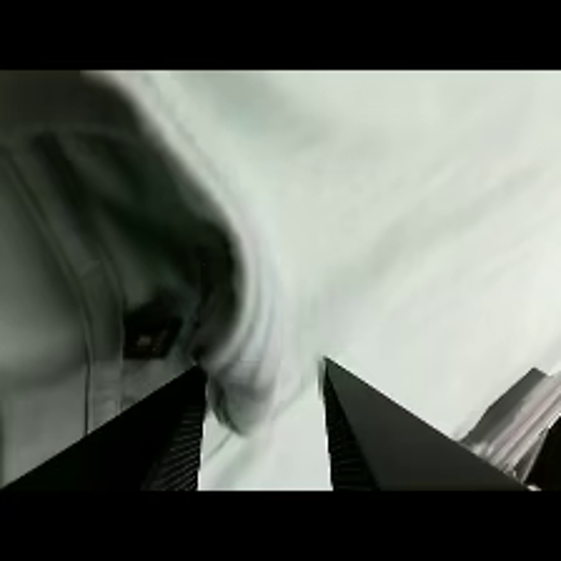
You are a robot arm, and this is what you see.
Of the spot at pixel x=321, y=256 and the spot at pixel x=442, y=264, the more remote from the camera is the spot at pixel x=442, y=264.
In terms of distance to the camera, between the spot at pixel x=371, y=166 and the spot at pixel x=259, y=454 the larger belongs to the spot at pixel x=259, y=454.
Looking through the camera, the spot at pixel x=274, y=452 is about 0.266 m away.
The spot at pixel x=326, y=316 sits 0.240 m from the camera.
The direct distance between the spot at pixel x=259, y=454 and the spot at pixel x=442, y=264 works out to 0.127 m.
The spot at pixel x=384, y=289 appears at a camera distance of 0.263 m.
